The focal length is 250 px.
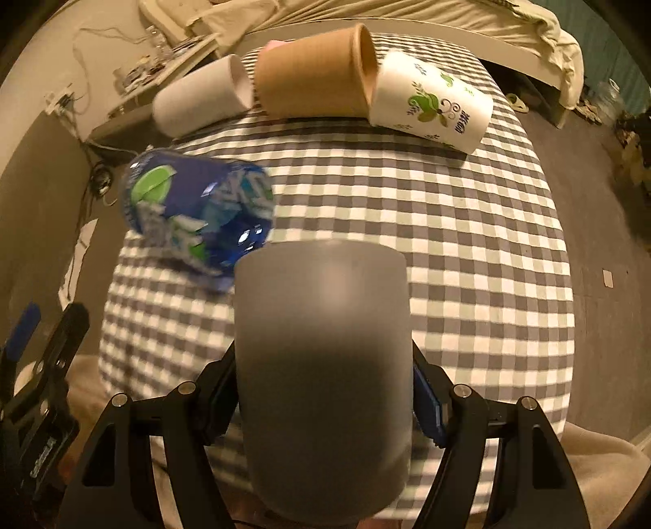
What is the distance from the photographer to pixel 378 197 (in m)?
0.162

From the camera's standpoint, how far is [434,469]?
101mm

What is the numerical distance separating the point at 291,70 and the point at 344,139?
7.3 cm

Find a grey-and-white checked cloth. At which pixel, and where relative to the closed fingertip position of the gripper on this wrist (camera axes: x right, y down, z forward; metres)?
[448,244], offset (0.076, -0.054, 0.015)

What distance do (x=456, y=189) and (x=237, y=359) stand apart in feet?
0.562

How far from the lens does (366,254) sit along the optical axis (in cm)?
7.7

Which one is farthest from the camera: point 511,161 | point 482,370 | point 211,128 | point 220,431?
point 211,128

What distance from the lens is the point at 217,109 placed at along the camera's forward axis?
19.7 cm

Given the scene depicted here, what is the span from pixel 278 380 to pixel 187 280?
0.132 meters

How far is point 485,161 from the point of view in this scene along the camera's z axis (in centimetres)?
15.9

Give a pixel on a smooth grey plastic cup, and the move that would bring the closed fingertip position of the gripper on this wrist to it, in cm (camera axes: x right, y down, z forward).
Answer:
[326, 366], offset (-0.1, -0.9, -6.0)

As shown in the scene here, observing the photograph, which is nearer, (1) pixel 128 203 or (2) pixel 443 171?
(1) pixel 128 203

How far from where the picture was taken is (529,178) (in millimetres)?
147

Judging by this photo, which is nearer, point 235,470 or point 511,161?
point 235,470

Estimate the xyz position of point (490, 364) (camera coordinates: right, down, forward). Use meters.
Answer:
(0.096, 0.053, 0.116)

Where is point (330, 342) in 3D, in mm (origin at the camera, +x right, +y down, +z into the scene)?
(1, 20, 70)

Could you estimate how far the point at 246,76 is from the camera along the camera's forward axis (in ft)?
0.681

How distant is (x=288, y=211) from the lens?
6.69 inches

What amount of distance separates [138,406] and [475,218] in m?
0.208
